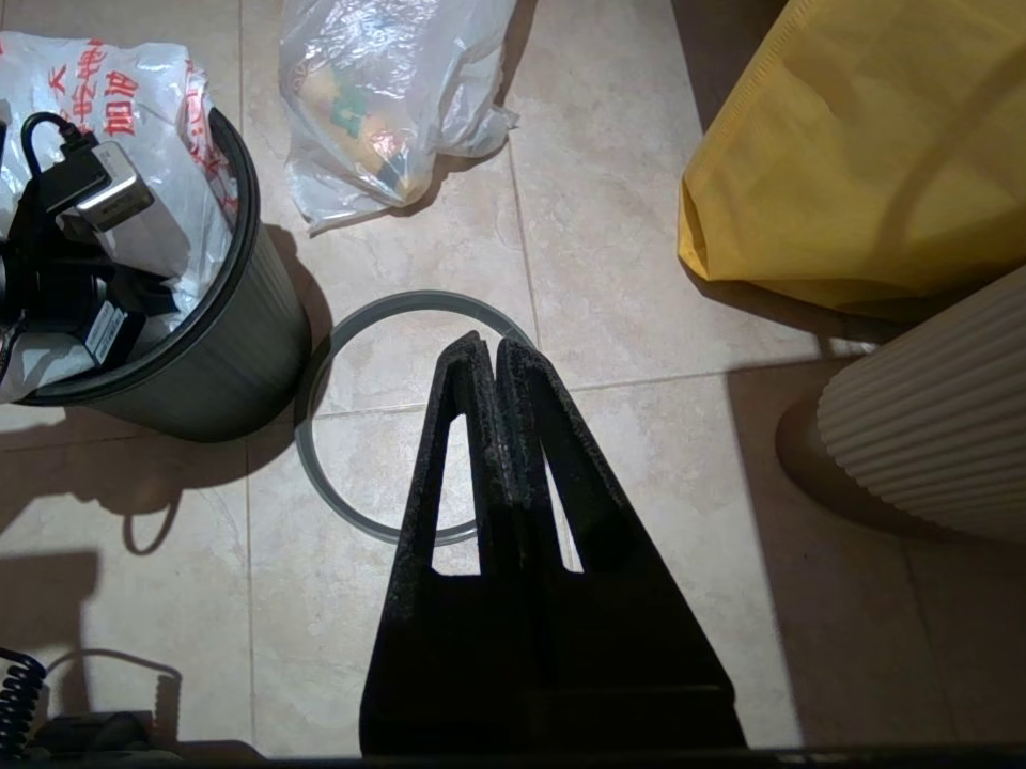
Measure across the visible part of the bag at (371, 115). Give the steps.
Actual span ~ 23.8 cm
Endpoints: (288, 116), (514, 114)
Apparent span = sqrt((514 - 288)**2 + (116 - 114)**2) = 226 px
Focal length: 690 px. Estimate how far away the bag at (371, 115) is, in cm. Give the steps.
Depth = focal length * actual span / apparent span = 690 * 23.8 / 226 = 72.7 cm
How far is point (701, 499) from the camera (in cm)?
64.1
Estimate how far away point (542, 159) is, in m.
0.743
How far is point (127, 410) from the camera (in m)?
0.504
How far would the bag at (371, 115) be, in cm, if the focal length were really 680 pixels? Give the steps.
Depth = focal length * actual span / apparent span = 680 * 23.8 / 226 = 71.6 cm
